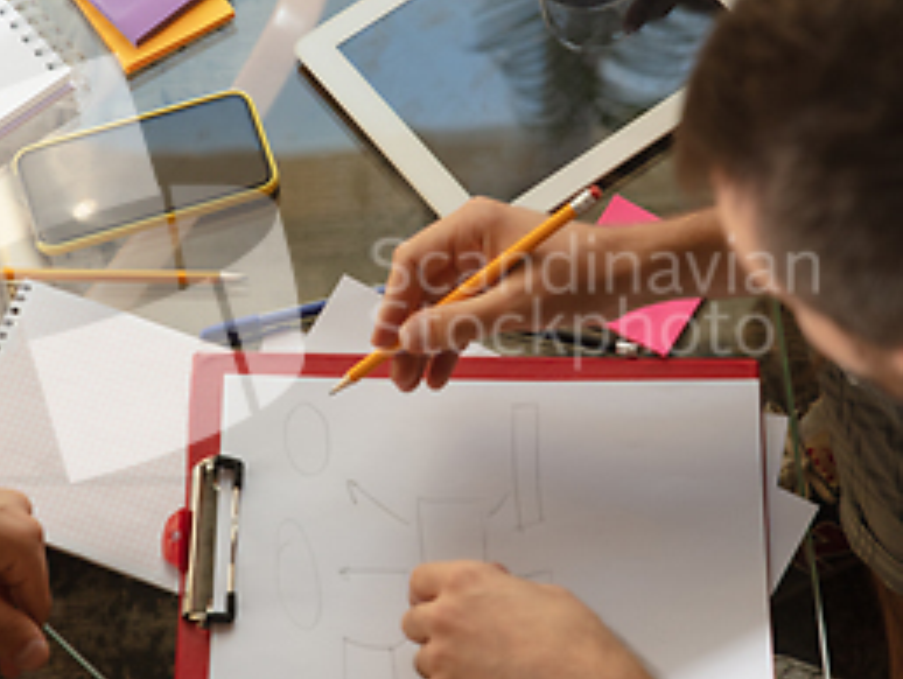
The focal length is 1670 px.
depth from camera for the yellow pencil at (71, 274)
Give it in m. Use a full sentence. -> From where the picture was taken, the yellow pencil at (71, 274) is about 0.962m away.
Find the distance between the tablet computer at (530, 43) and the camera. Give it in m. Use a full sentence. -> The depth of the tablet computer at (530, 43) is 0.997m.
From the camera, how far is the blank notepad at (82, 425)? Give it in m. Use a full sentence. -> From where the picture was taken, the blank notepad at (82, 425) is about 0.932m away.
